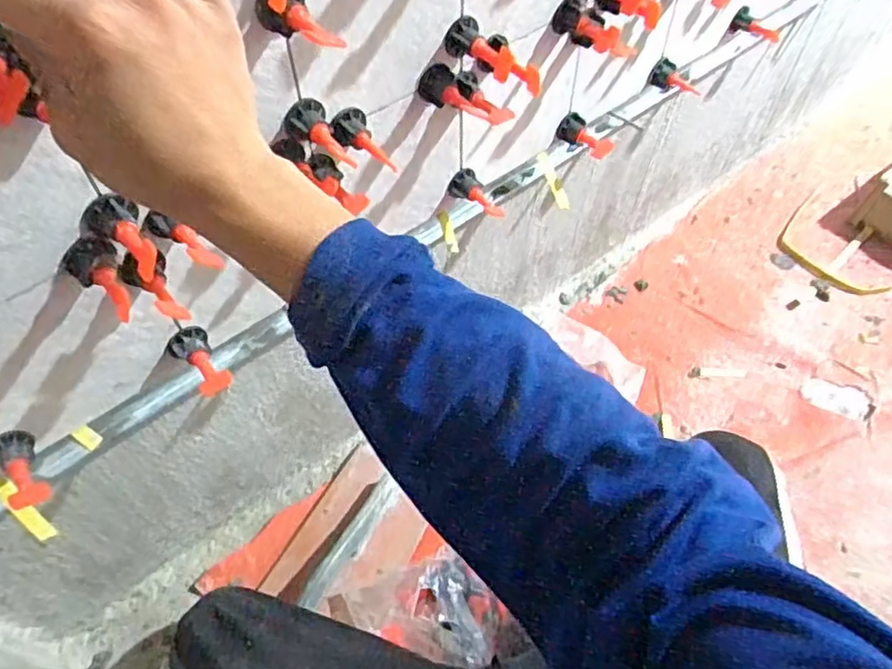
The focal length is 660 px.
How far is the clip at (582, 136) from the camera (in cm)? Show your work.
Edges: (561, 120), (605, 156)
Physical size ≈ 6.1 cm
Apparent size = √((605 - 561)² + (156 - 120)²) = 57 px
Distance from the camera = focal length × physical size / apparent size = 660 × 6.1 / 57 = 70.6 cm
